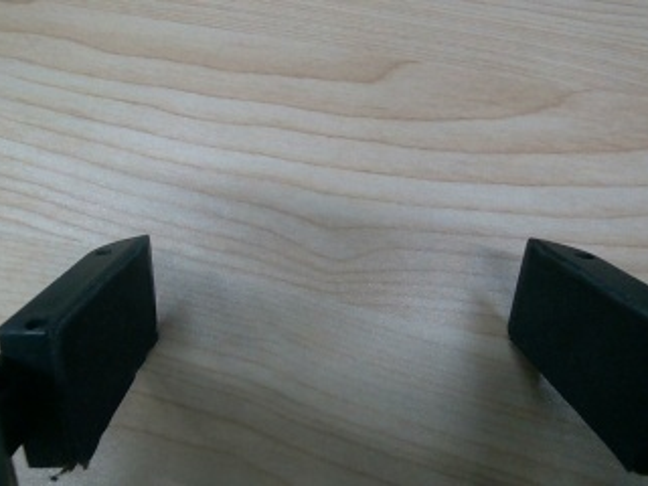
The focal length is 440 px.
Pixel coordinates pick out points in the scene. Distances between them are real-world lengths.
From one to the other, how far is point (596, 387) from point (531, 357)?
22 mm

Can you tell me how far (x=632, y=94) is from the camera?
144 mm

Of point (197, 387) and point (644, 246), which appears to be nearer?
point (197, 387)

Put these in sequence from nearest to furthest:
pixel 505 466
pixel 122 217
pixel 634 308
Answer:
pixel 634 308, pixel 505 466, pixel 122 217

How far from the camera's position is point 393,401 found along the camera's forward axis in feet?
0.316

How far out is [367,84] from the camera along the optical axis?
0.140 metres

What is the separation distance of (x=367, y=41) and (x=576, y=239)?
8.9 centimetres

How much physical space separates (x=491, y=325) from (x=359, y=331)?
0.031m

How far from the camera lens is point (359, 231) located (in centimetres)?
11.5

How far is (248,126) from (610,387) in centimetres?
10.5

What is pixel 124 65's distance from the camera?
13.8cm

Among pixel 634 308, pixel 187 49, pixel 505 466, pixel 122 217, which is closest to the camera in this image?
pixel 634 308

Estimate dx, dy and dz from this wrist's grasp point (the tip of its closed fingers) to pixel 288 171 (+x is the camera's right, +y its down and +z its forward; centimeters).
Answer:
(-1.0, -2.6, 1.0)

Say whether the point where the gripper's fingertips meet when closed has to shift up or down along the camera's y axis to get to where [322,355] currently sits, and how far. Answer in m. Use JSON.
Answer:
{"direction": "down", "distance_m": 0.019}

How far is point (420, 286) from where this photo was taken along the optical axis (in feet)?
0.360

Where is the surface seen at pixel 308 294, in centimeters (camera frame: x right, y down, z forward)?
(-0.4, 1.2, 10.7)

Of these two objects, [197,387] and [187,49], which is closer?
[197,387]

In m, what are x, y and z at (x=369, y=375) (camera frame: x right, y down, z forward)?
(0.010, 0.029, 0.099)

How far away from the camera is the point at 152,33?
0.477 ft

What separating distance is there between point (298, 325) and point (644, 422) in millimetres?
64

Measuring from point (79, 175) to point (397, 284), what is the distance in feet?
0.298

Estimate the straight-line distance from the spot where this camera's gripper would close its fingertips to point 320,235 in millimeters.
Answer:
8

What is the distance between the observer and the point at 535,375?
0.334 feet

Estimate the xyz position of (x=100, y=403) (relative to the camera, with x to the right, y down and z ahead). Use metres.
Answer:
(-0.035, 0.026, 0.067)

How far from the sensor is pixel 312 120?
0.132m

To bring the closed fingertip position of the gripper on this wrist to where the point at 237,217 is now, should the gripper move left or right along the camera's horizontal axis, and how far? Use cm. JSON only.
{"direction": "left", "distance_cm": 2.2}

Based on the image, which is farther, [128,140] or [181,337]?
[128,140]
